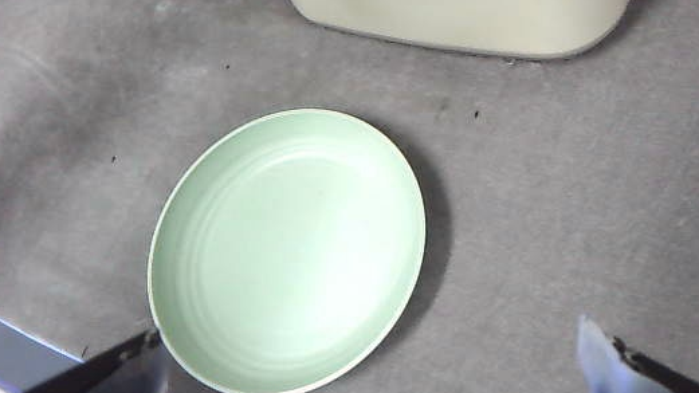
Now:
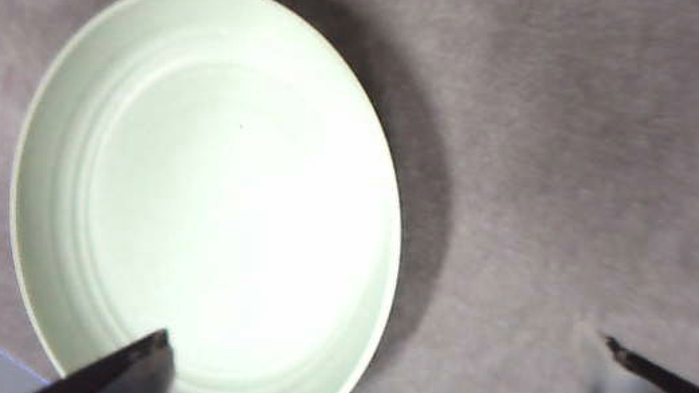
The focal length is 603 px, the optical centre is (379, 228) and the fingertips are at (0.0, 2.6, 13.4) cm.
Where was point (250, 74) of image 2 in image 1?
[329, 164]
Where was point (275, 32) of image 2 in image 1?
[351, 136]
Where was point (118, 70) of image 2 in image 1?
[240, 164]
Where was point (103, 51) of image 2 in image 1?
[233, 152]
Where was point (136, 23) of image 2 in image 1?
[260, 134]
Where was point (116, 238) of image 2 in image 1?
[219, 267]
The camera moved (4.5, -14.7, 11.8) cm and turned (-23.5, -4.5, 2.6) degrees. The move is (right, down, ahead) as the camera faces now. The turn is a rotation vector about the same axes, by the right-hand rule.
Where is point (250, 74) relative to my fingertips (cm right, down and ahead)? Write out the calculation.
Same point in image 1: (329, 164)
Lens distortion: small
Without the rotation = (329, 164) rotated by (23.5, 4.5, -2.6) degrees = (364, -111)
Shift in y = -111 - 74 = -185 px
Pixels from centre = -111 - 228 = -339 px
Depth = (focal length * move down - pixels from centre * move ahead) / shift = (603 * (-14.7) - (-339) * 11.8) / (-185) = (-8864.1 - (-4000.2)) / (-185) = -4863.9 / (-185) = 26.3 cm
Right of the camera = (x - centre x) * depth / focal length = (250 - 379) * 26.3 / 603 = -5.6 cm
Down from the camera = (y - centre y) * depth / focal length = (74 - 228) * 26.3 / 603 = -6.7 cm
Offset = (right, down, depth) - fingertips = (-5.6, -6.7, 26.3) - (0.0, 2.6, 13.4) = (-5.6, -9.3, 12.9) cm
Between the fingers? no
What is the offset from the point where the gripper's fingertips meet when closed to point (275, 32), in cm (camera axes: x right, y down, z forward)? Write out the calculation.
Same point in image 1: (351, 136)
Lens distortion: small
Without the rotation = (351, 136) rotated by (23.5, 4.5, -2.6) degrees = (387, -151)
Shift in y = -151 - 32 = -183 px
Pixels from centre = -151 - 228 = -379 px
Depth = (focal length * move down - pixels from centre * move ahead) / shift = (603 * (-14.7) - (-379) * 11.8) / (-183) = (-8864.1 - (-4472.2)) / (-183) = -4391.9 / (-183) = 24.0 cm
Right of the camera = (x - centre x) * depth / focal length = (275 - 379) * 24.0 / 603 = -4.1 cm
Down from the camera = (y - centre y) * depth / focal length = (32 - 228) * 24.0 / 603 = -7.8 cm
Offset = (right, down, depth) - fingertips = (-4.1, -7.8, 24.0) - (0.0, 2.6, 13.4) = (-4.1, -10.4, 10.6) cm
Between the fingers? no
